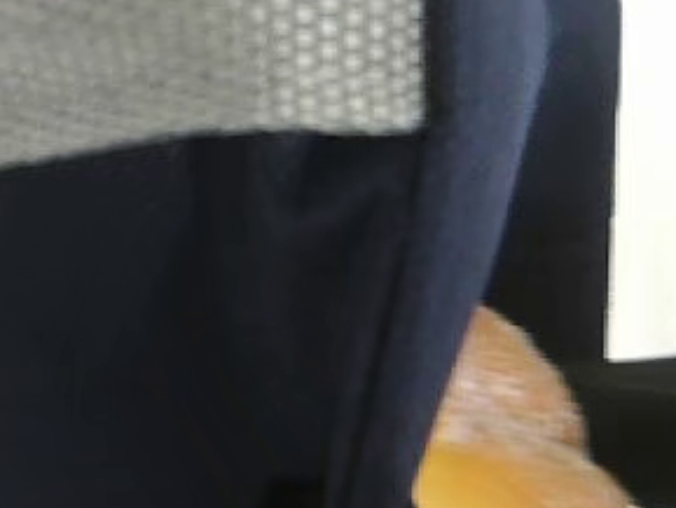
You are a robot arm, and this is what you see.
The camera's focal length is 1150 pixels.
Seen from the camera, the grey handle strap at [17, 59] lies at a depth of 10.6 centimeters.
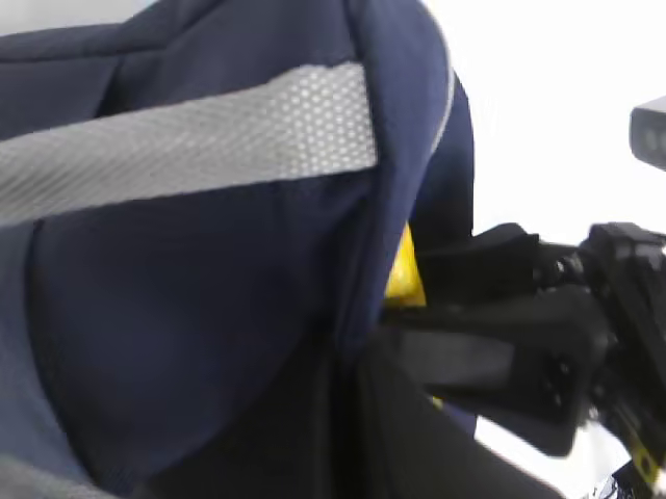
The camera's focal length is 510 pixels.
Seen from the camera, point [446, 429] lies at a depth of 7.3 centimeters.
